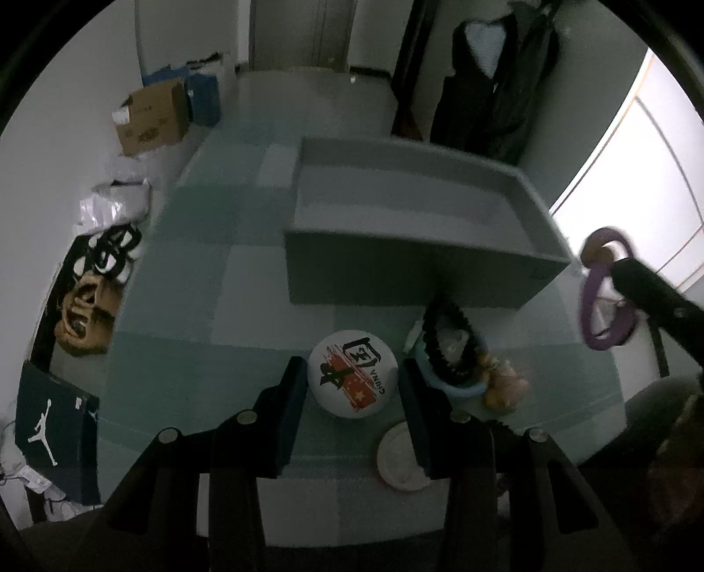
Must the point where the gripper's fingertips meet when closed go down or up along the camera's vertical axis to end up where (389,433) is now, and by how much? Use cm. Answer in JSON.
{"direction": "down", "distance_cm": 3.2}

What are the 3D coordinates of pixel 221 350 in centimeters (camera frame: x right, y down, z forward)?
(-7.1, 2.7, 13.4)

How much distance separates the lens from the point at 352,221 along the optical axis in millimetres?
193

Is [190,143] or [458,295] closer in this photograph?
[458,295]

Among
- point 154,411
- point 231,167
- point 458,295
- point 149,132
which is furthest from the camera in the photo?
point 149,132

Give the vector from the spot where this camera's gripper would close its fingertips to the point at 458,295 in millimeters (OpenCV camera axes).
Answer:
(65, -38, 27)

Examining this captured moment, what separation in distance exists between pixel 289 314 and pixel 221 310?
0.041m

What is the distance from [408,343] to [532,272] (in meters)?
0.089

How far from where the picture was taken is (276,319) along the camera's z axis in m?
0.149

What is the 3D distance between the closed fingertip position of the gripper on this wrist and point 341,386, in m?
0.022

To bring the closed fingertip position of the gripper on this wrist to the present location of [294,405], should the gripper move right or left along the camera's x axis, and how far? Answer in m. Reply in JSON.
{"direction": "left", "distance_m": 0.020}

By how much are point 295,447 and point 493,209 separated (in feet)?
0.746

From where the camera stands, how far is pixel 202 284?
151 millimetres

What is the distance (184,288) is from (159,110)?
2.913 ft

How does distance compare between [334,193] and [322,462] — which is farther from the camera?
[334,193]

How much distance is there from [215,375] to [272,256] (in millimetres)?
83

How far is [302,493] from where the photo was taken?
0.105 metres

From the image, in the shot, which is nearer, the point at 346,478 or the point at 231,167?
the point at 346,478

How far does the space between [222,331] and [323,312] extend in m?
0.059

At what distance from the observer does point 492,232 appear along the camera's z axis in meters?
0.209

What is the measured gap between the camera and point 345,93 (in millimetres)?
1303

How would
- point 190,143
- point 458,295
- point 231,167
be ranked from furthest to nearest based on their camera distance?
1. point 190,143
2. point 231,167
3. point 458,295

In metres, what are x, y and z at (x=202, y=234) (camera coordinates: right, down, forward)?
(-0.107, -0.047, 0.170)

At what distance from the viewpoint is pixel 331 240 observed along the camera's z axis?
0.112 metres

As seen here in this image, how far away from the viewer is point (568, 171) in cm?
30.9

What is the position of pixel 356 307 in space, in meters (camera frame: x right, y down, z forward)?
(0.003, 0.004, 0.161)

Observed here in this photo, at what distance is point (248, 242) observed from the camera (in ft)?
0.565
